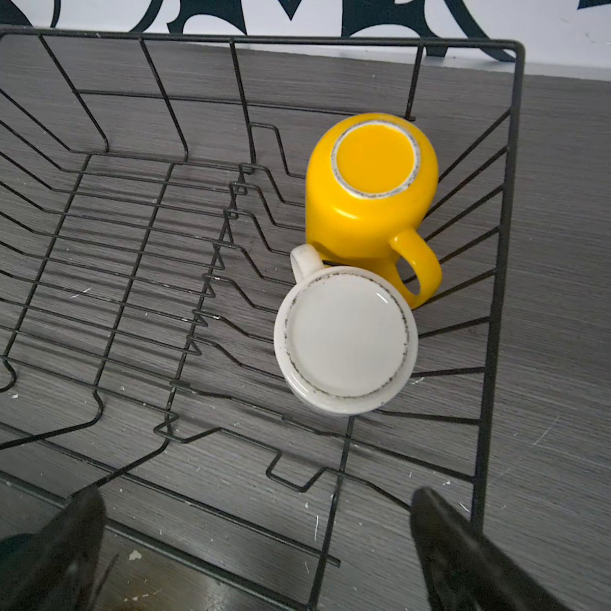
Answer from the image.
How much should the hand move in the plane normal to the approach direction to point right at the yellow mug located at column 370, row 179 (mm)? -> 69 mm to the right, then 61 mm up
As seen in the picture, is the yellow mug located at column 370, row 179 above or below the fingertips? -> above
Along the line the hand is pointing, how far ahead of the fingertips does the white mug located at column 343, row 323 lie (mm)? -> 111 mm
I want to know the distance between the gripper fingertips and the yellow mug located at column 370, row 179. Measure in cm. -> 17.6 cm
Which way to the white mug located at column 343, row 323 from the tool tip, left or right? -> right
